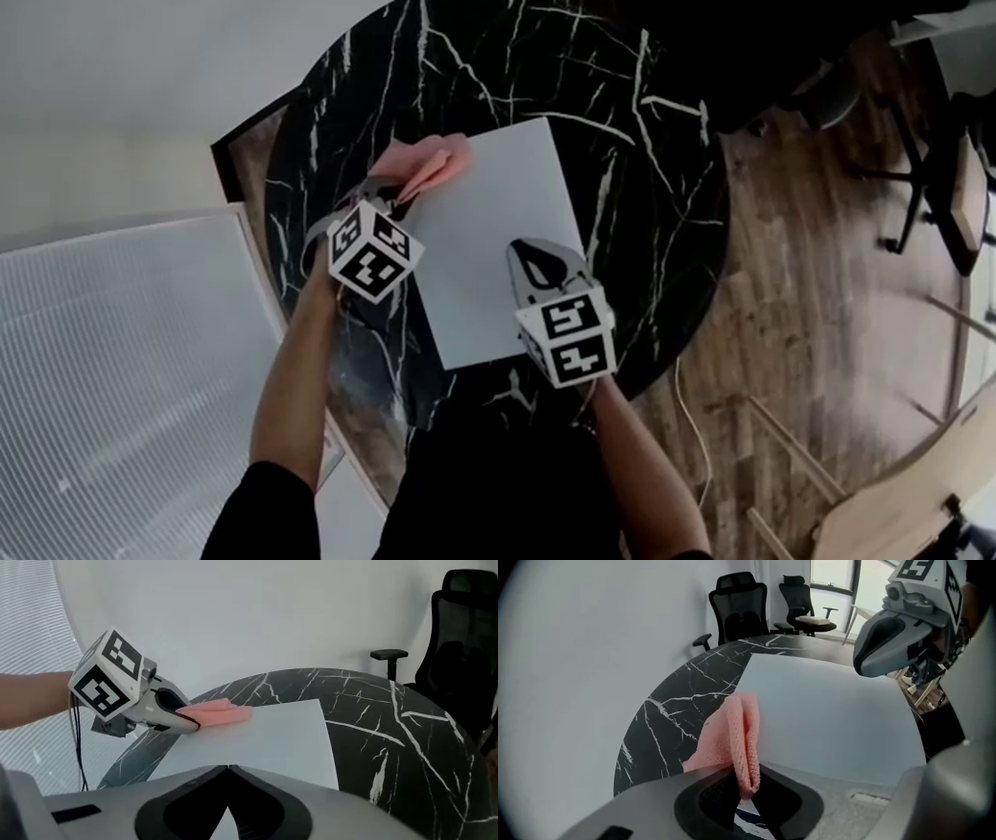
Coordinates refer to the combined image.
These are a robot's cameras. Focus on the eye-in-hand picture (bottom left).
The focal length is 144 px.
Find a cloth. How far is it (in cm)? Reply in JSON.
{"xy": [219, 713], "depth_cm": 23.7}
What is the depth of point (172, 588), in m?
0.643
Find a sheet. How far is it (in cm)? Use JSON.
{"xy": [262, 738], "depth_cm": 18.7}
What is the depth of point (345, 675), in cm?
32.8
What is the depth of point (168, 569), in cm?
59.1
